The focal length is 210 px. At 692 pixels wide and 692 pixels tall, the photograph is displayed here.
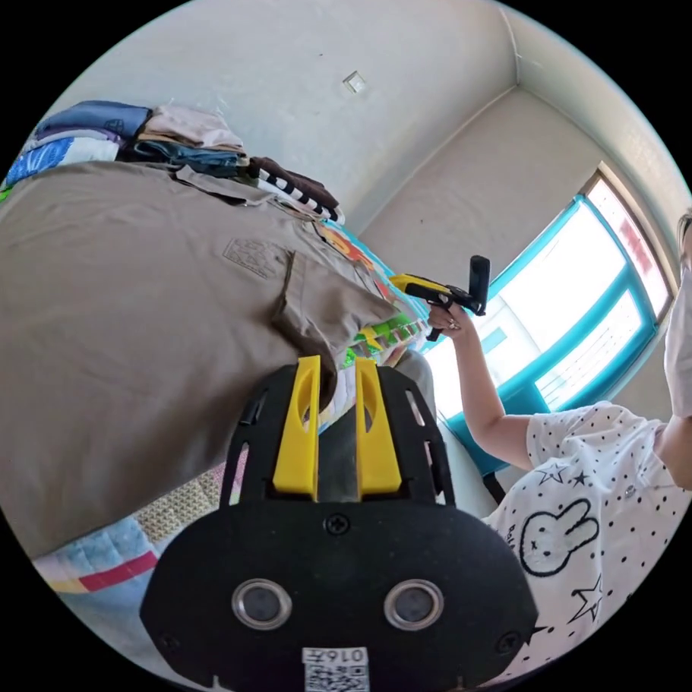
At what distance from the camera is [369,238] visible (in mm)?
1903

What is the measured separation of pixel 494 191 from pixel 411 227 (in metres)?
0.84

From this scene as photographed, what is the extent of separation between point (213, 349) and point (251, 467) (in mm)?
137

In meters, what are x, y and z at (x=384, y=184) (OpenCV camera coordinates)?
(0.333, -1.394, 1.523)

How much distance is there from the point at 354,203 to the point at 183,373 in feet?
6.13

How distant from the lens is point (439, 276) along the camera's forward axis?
1.66 metres

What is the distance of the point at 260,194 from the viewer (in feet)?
1.74

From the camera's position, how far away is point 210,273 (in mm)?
216

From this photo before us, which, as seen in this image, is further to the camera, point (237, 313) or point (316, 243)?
point (316, 243)

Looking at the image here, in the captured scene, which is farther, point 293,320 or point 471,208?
point 471,208

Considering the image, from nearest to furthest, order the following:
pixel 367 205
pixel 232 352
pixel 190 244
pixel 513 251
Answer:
1. pixel 232 352
2. pixel 190 244
3. pixel 513 251
4. pixel 367 205

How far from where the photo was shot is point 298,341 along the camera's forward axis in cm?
23.1

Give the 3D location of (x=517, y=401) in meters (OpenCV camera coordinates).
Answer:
(1.565, 0.486, 1.525)

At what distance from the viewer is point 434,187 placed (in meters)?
1.50

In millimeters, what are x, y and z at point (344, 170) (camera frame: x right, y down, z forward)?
(-9, -1219, 1196)

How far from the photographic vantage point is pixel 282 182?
0.62 metres

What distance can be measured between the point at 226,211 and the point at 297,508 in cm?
50.3

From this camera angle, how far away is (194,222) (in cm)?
25.8

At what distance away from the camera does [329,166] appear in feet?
3.62

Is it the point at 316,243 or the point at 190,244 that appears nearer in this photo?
the point at 190,244

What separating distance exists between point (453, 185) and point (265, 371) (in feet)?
7.00

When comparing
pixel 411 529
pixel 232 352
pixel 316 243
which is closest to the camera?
pixel 411 529

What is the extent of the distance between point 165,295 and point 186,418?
0.407 ft
